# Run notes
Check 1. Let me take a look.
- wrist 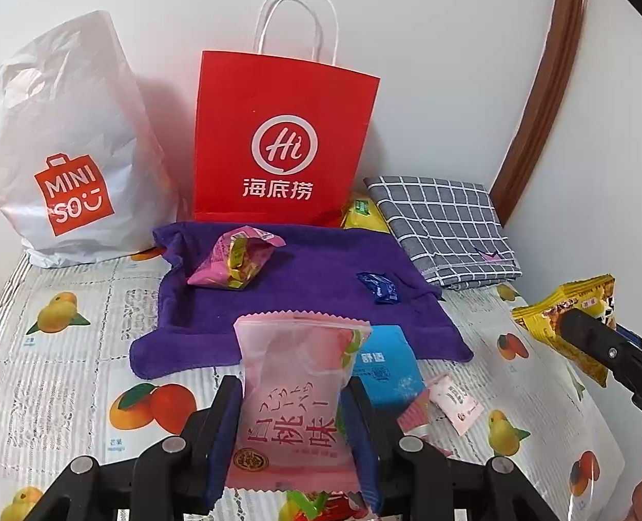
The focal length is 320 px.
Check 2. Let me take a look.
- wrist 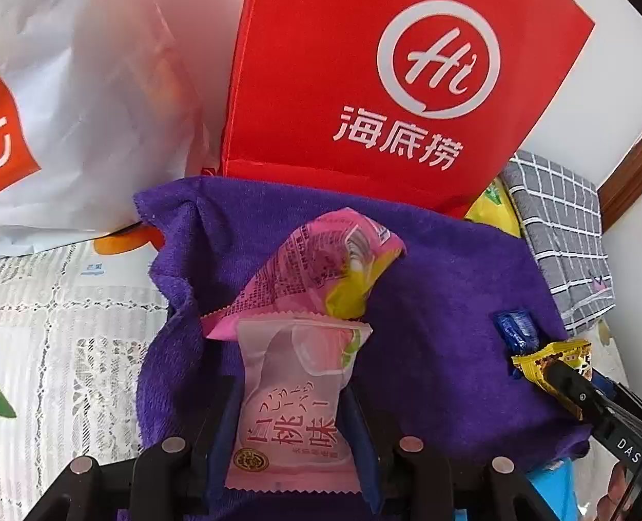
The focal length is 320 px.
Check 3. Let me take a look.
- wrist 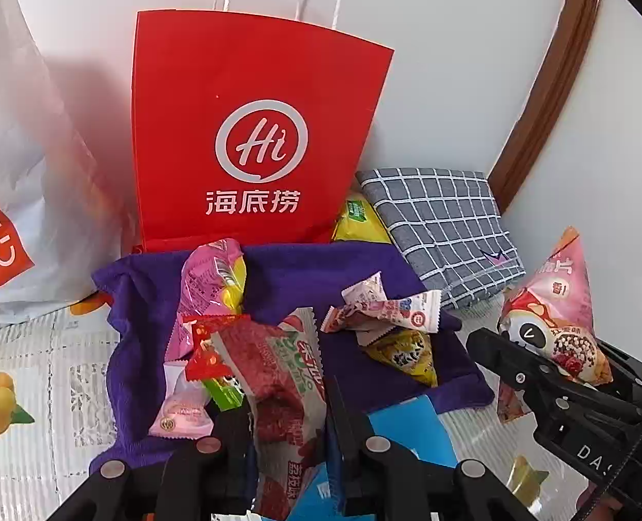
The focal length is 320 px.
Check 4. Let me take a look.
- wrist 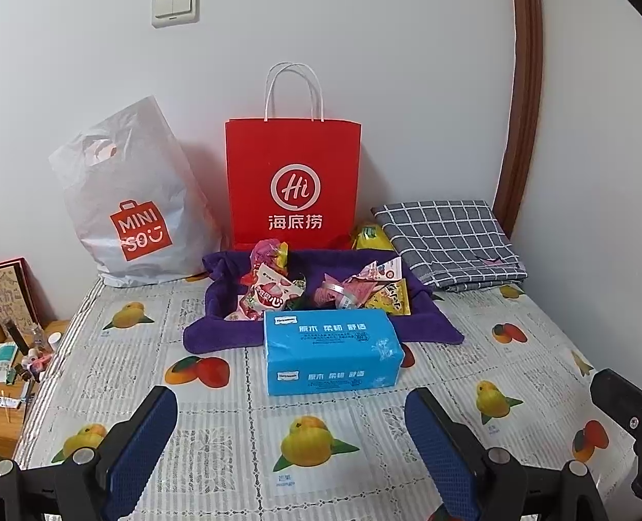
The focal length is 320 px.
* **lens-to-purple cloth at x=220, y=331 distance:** 15 inches
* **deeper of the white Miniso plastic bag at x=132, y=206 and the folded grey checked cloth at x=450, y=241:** the folded grey checked cloth
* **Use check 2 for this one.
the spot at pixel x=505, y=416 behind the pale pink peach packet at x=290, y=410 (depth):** 4 inches
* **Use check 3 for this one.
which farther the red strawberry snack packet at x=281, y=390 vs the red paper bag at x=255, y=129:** the red paper bag
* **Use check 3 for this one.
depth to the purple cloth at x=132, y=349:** 8 inches
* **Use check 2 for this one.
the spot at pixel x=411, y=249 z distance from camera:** 10 inches
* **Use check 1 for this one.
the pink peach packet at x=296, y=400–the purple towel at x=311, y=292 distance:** 12 inches
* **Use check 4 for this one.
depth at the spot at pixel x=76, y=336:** 14 inches
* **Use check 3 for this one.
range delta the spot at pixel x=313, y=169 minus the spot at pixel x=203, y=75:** 4 inches
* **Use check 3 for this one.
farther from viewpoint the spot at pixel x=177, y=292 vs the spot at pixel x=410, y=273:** the spot at pixel x=410, y=273
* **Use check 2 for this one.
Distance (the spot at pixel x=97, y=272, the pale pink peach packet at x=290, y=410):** 6 inches
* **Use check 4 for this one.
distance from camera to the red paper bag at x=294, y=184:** 21 inches
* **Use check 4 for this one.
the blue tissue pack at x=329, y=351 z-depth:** 13 inches
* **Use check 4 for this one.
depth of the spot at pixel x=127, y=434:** 3 inches
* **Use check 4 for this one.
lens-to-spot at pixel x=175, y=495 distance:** 8 inches
